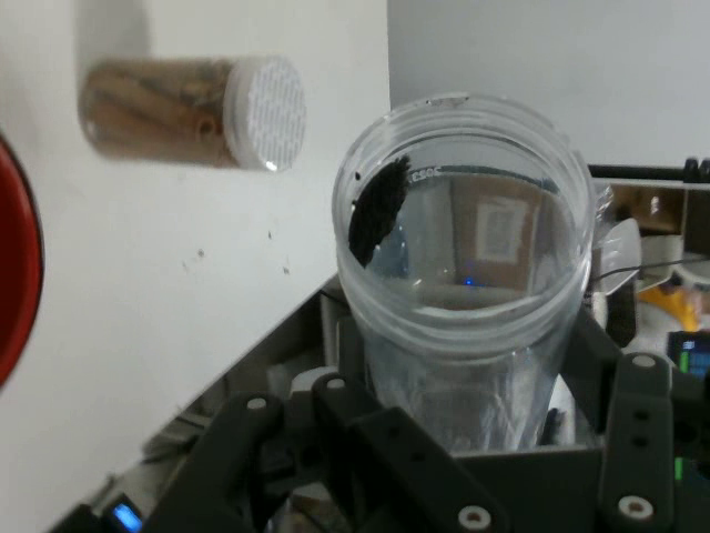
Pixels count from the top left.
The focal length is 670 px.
Measure how far the spot at pixel (515, 475) and the spot at pixel (256, 247) are from each other.
a. 19 inches b. 12 inches
a

From the camera's point of view, how much farther is the spot at pixel (433, 42) than the spot at pixel (279, 454)?
a. 37 inches b. 74 inches
a

If you measured straight from the spot at pixel (445, 22) to the spot at pixel (279, 454) with a ruler, what would you get?
a. 82 inches b. 40 inches
b

what's the gap in depth from the spot at pixel (445, 22) to the spot at pixel (668, 267)
a. 44 inches b. 67 inches
a

